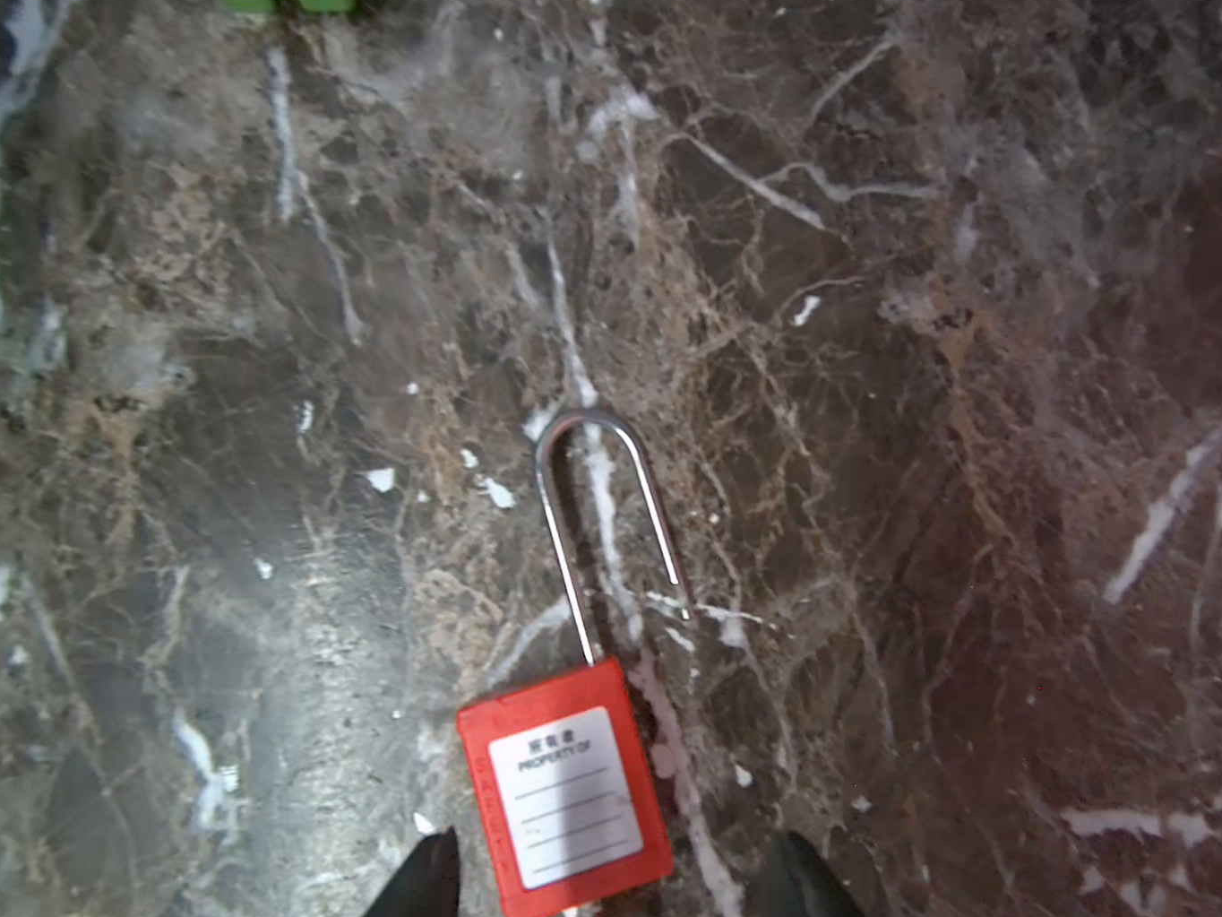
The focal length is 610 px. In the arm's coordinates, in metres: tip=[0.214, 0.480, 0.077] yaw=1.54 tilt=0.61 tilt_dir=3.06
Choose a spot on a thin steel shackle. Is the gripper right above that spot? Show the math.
Thin steel shackle: pixel (569, 419)
Going straight down, the gripper lands at: (593, 790)
Offset right in the picture ≈ -0.007 m
Offset up in the picture ≈ 0.083 m
Picture right, in the arm's axes = (cos(yaw), sin(yaw)) = (cos(1.54), sin(1.54)) = (0.031, 1.000)
Picture up, in the arm's axes = (-sin(yaw), cos(yaw)) = (-1.000, 0.031)
Move = offset right × picture right + offset up × picture up = -0.007 × (0.031, 1.000) + 0.083 × (-1.000, 0.031) = (-0.083, -0.004) m
Goal = tip + move = (0.214, 0.480) + (-0.083, -0.004) = (0.131, 0.476) m
Distance to move = √((-0.083)² + (-0.004)²) = 0.083 m
Lined up (within 0.02 m)? 0.083 ≥ 0.02, so no
